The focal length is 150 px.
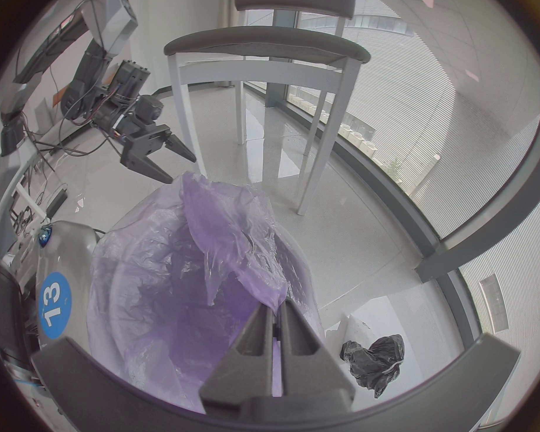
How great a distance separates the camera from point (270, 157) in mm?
645

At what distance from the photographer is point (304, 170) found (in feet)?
1.992

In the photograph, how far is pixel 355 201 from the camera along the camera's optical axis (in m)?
0.524

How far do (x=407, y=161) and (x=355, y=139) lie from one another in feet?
0.964

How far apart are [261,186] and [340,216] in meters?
0.295

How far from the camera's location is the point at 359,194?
54.8 cm

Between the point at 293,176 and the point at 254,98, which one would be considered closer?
the point at 293,176

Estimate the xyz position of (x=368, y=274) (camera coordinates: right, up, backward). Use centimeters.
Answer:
(28.4, -16.9, -37.2)

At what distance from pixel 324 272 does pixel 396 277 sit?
0.257 metres

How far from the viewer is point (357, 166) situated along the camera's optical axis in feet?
2.035

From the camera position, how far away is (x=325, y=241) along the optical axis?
42.0 centimetres

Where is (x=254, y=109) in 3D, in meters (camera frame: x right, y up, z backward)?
(-0.124, 0.825, -1.033)

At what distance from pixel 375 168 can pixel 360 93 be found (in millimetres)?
371

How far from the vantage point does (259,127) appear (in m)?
0.827

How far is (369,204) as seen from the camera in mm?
524

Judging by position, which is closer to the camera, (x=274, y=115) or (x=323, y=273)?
(x=323, y=273)

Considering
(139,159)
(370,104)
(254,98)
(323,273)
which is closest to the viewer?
(139,159)

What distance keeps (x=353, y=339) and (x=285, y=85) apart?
58.27 inches

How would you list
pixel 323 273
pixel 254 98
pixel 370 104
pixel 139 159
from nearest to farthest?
pixel 139 159, pixel 323 273, pixel 370 104, pixel 254 98

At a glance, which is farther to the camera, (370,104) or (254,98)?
(254,98)

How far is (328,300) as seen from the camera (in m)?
0.339

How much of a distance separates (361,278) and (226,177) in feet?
1.845

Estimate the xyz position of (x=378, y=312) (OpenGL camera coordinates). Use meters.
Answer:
(0.295, -0.264, -0.311)
